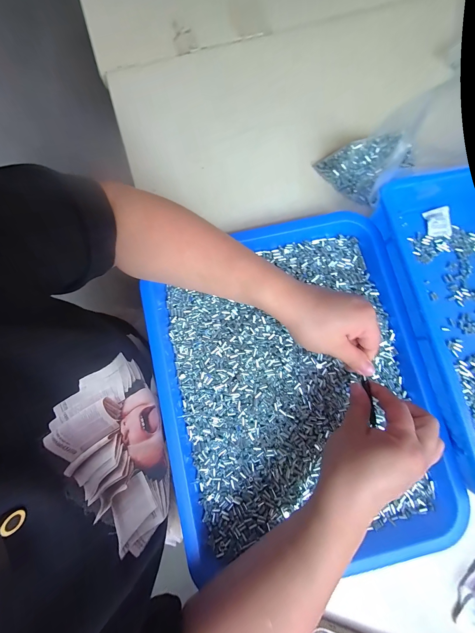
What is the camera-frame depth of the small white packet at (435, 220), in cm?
34.0
